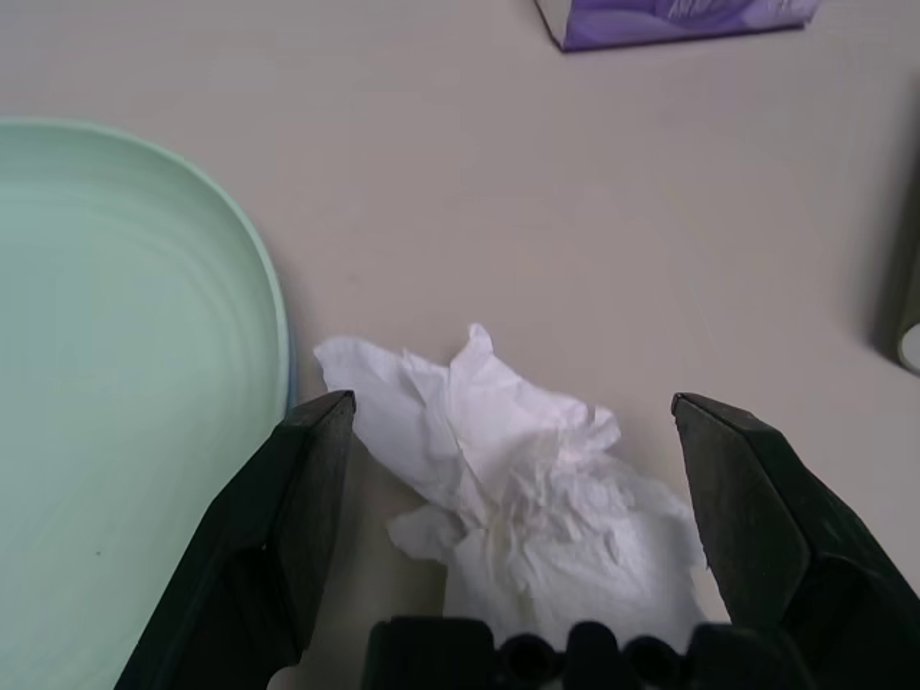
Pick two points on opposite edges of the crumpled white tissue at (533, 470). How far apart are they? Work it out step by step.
Physical size ≈ 5.9 cm
Edges: (426, 558), (607, 410)
Size in pixels = √((607 - 426)² + (558 - 410)²) = 234 px
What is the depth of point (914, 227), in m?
0.202
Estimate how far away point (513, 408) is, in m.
0.142
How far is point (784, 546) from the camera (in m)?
0.077
